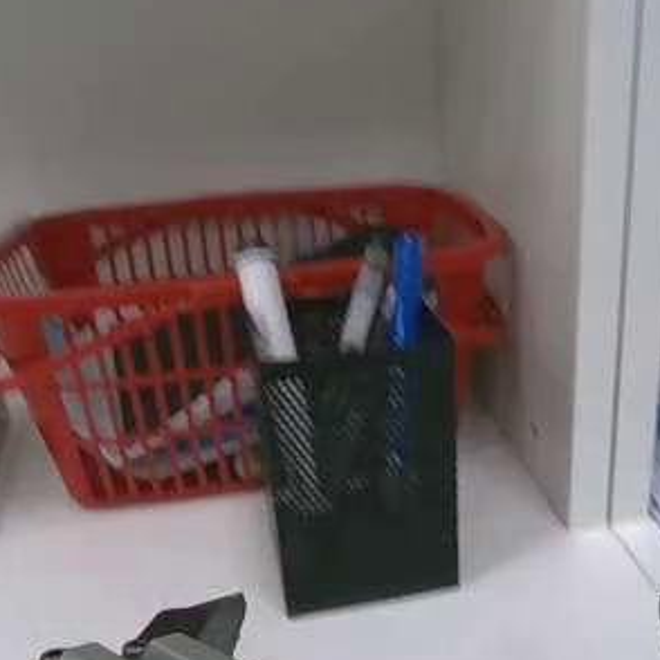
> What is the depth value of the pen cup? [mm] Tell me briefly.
Roughly 326 mm.
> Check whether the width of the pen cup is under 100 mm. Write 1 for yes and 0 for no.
1
